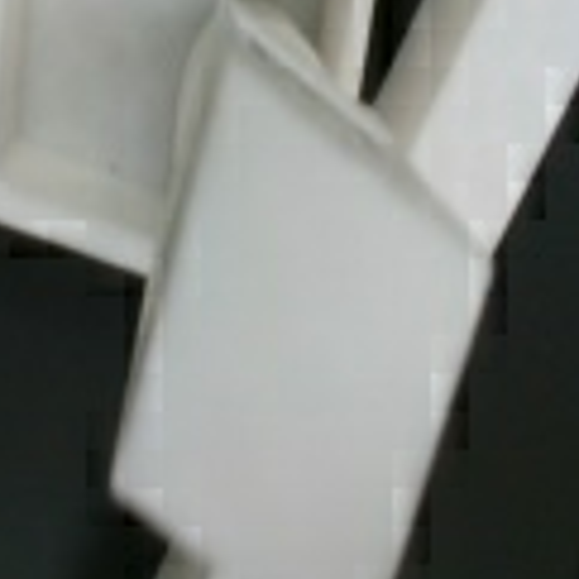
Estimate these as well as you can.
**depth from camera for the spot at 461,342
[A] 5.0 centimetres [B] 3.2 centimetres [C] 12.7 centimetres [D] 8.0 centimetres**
D

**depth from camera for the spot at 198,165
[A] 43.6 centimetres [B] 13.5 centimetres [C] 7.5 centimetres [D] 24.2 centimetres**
C

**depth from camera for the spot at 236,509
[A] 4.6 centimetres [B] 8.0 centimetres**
B

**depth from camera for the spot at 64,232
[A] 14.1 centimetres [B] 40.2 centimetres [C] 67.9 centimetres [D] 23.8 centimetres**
A

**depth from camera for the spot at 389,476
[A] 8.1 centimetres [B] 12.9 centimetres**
A

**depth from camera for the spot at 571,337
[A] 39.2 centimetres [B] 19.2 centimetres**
B

